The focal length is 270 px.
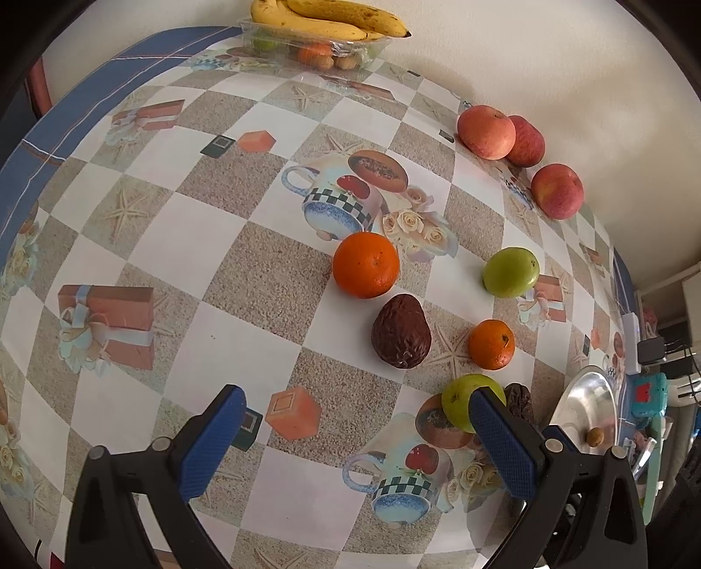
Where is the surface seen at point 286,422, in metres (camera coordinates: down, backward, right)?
(0.064, -0.138, -0.038)

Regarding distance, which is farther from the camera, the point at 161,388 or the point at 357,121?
the point at 357,121

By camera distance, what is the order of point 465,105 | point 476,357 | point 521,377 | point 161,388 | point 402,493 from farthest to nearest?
point 465,105 > point 521,377 > point 476,357 > point 402,493 > point 161,388

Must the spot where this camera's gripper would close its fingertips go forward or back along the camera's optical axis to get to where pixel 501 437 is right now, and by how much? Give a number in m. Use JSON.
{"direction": "back", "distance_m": 0.053}

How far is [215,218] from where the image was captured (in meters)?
0.155

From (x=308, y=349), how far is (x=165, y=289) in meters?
0.097

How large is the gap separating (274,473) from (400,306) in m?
0.122

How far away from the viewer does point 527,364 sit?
20.4cm

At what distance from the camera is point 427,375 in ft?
0.564

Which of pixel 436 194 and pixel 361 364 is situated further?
pixel 436 194

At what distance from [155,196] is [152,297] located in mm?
79

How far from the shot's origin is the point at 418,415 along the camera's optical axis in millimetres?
163

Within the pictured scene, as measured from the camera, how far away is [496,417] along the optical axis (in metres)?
0.084

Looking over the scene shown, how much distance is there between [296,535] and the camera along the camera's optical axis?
0.118 meters

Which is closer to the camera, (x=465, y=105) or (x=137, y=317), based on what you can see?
(x=137, y=317)

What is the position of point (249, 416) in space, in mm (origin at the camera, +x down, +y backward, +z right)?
(60, -133, -58)

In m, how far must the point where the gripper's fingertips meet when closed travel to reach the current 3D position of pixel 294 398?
0.040

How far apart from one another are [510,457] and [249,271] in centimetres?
16.1

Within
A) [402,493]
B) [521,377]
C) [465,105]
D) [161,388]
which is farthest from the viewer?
[465,105]

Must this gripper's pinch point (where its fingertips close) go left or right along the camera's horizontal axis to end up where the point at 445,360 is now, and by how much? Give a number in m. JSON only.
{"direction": "right", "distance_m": 0.064}

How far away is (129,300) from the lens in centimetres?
12.4

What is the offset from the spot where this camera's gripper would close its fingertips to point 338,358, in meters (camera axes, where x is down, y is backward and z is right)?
(-0.005, -0.027, -0.010)

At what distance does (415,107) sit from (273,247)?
0.268 meters

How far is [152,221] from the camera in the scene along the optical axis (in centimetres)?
14.0

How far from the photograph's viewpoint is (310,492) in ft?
0.424

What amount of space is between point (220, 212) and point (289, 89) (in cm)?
17.0

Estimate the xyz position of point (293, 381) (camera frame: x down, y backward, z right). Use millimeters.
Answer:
(41, -146, -35)
